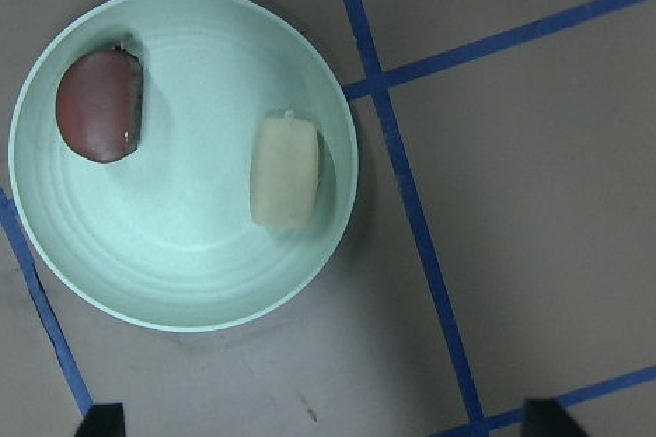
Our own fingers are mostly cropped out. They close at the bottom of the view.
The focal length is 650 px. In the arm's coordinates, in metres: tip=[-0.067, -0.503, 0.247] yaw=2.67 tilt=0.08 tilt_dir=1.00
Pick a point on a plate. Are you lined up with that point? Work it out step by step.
Plate: at (147, 234)
Spot straight below the gripper: (294, 216)
Error right in the picture ≈ -0.089 m
Error up in the picture ≈ -0.019 m
Picture right, in the arm's axes = (cos(yaw), sin(yaw)) = (cos(2.67), sin(2.67)) = (-0.891, 0.454)
Picture up, in the arm's axes = (-sin(yaw), cos(yaw)) = (-0.454, -0.891)
Move = error right × picture right + error up × picture up = -0.089 × (-0.891, 0.454) + (-0.019) × (-0.454, -0.891) = (0.088, -0.023) m
Target = tip + move = (-0.067, -0.503) + (0.088, -0.023) = (0.021, -0.526) m
Length of the move = √(0.088² + (-0.023)²) = 0.091 m
Lined up (within 0.02 m)? 0.091 ≥ 0.02, so no
